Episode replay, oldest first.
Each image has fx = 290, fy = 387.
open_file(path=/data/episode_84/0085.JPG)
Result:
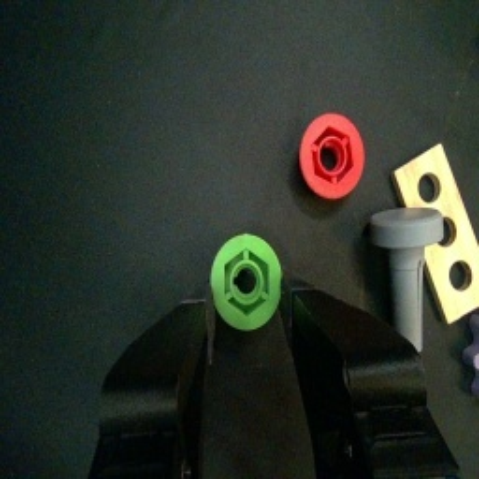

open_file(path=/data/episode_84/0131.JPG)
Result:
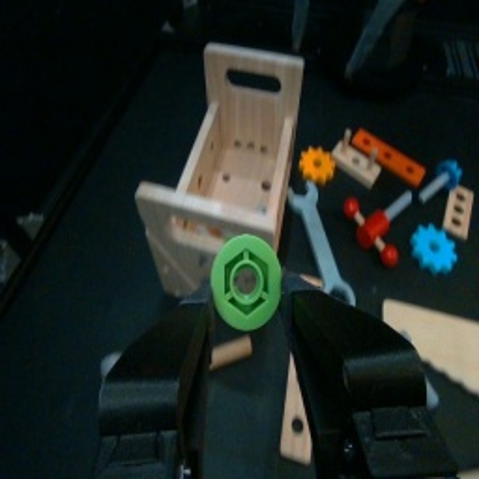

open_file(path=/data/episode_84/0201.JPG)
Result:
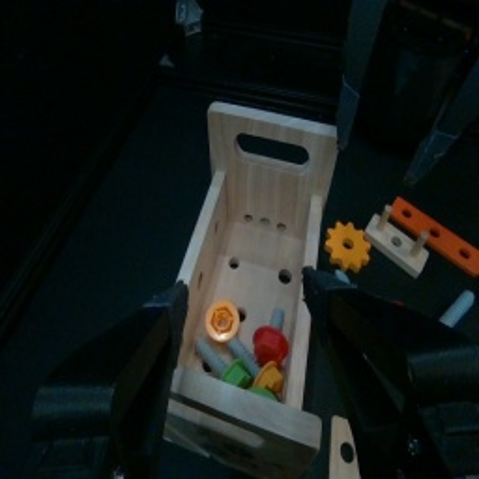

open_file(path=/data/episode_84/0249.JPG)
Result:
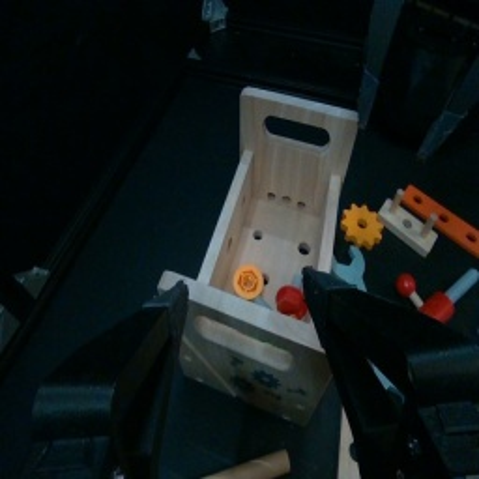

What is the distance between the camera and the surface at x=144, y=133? 49.0 cm.
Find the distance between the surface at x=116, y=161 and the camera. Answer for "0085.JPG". 18.0 cm.
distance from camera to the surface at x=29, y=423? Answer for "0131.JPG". 30.8 cm.
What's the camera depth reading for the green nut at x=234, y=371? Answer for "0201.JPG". 26.9 cm.
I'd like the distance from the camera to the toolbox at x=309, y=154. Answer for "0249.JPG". 34.9 cm.
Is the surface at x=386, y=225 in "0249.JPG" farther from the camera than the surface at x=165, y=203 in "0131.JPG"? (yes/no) Yes.
